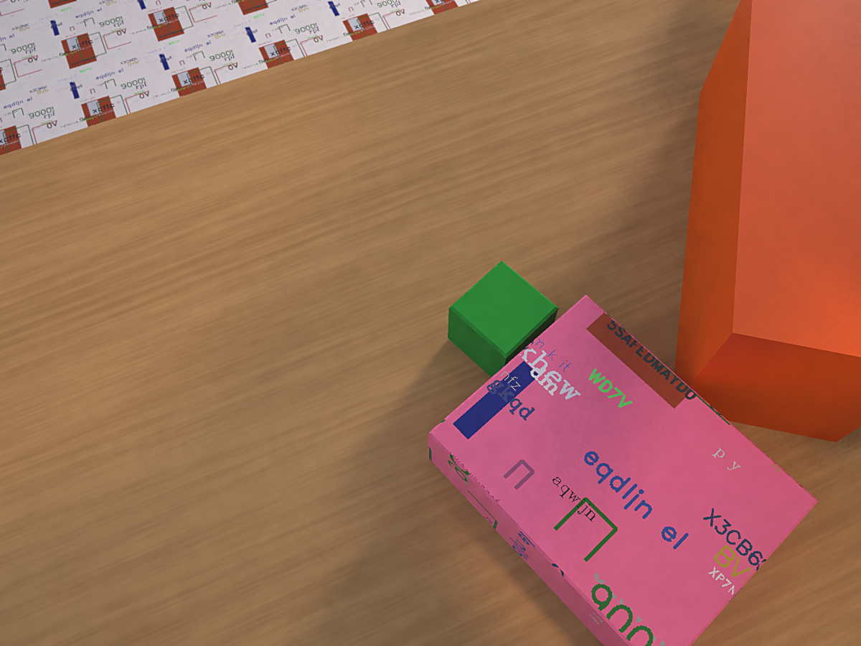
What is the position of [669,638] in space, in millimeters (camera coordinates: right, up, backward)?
(66, -87, -219)

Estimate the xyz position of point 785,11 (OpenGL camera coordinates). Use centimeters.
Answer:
(12.2, 10.7, -27.3)

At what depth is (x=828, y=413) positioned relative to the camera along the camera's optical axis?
0.828 ft

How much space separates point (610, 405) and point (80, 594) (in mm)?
178

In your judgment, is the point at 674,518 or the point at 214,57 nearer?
the point at 674,518

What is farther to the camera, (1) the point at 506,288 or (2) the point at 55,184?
(2) the point at 55,184

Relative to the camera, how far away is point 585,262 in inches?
11.93

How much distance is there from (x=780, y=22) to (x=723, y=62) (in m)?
0.03

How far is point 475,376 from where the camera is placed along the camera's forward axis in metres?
0.28

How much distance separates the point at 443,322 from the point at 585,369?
61 mm

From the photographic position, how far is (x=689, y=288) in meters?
0.28

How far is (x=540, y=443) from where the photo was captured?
0.24 meters

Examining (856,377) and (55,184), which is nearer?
(856,377)

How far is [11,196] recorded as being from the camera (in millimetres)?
317

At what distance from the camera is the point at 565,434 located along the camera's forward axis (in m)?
0.24

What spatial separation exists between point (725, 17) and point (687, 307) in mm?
158

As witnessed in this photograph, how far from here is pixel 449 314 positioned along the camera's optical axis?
0.27 metres
